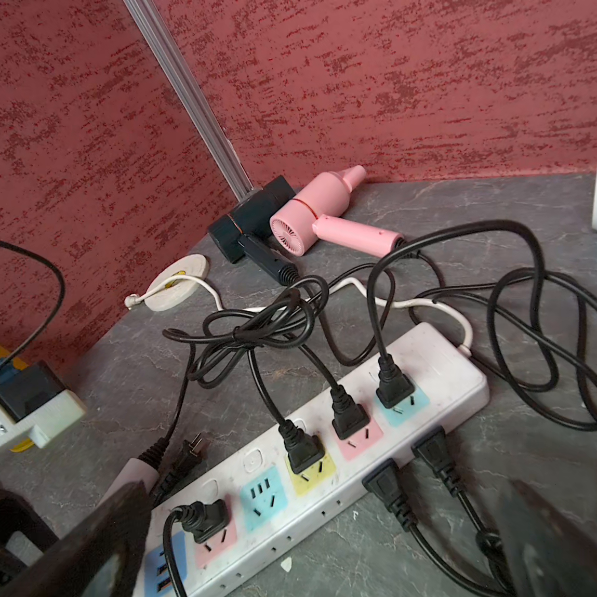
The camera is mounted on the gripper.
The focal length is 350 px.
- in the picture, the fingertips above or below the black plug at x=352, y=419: below
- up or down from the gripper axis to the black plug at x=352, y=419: down
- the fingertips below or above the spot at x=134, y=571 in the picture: above
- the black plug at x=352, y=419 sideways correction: right: 20 mm
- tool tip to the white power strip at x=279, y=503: 185 mm
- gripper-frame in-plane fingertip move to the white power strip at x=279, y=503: left: 34 mm, down: 148 mm
